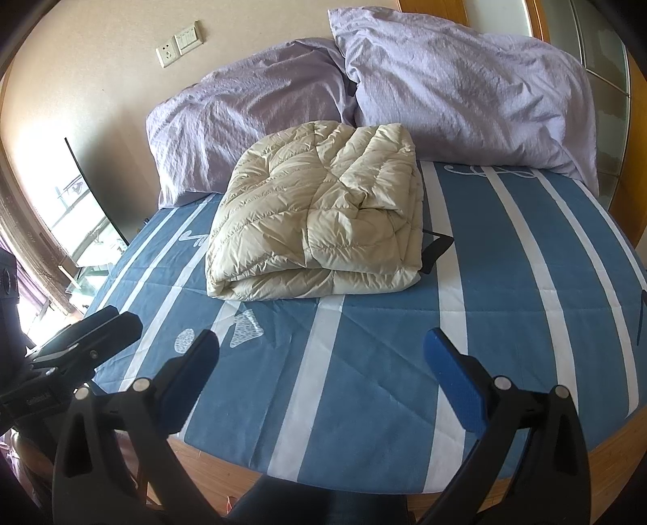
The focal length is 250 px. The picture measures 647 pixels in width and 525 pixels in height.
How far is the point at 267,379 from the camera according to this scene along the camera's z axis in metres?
0.22

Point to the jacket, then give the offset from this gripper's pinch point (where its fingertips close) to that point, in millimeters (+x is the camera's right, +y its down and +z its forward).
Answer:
(316, 213), offset (-8, -86, 116)

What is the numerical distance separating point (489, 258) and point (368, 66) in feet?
1.38

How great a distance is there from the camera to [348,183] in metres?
0.27

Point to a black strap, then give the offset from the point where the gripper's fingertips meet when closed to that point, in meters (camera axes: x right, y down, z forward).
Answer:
[438,244], offset (0.146, -0.060, 0.162)

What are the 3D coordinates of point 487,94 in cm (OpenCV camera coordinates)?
(31.3, -32.0, 30.9)

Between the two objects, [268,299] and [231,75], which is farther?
[231,75]

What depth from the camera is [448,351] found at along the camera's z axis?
3.17 inches

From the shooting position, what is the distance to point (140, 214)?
3.053 feet

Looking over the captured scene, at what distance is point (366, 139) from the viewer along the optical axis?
0.31 meters

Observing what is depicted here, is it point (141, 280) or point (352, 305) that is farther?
point (141, 280)

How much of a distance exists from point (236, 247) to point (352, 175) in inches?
5.96

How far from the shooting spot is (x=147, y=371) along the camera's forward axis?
250 millimetres

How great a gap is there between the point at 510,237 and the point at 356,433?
0.30 metres

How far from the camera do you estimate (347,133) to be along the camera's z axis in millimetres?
341

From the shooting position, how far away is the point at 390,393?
0.611 ft

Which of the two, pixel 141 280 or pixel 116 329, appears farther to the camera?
pixel 141 280

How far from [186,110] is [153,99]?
0.27 m

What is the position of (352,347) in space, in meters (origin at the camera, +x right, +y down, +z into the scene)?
(0.028, 0.080, 0.227)
